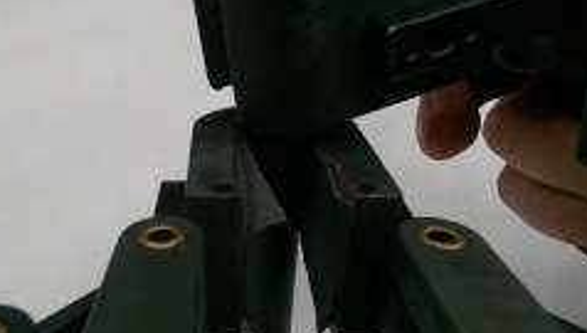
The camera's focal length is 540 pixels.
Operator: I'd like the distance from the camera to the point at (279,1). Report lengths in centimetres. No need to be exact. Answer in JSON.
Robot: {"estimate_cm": 6}
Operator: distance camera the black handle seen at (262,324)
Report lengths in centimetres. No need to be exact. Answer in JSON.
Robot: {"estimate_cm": 10}
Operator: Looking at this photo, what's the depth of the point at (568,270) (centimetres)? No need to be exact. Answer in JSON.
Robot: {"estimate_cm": 26}
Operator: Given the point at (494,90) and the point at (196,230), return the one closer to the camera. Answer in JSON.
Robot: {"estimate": "point at (196,230)"}
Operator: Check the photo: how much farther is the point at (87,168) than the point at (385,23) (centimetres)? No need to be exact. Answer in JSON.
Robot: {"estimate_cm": 18}
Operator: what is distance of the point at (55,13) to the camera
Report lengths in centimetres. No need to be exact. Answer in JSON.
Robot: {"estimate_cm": 37}
